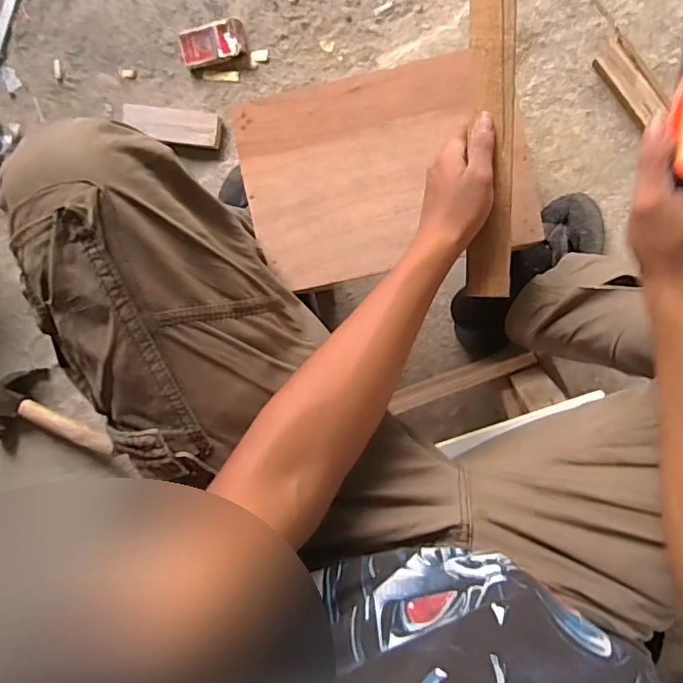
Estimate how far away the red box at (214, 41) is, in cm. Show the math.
Edge pixels: (181, 53), (246, 36)
True span ≈ 10.5 cm
Span in the image = √((246 - 181)² + (53 - 36)²) = 67 px
Focal length ≈ 540 px
Distance from the camera = focal length × true span / span in the image = 540 × 10.5 / 67 = 84.6 cm
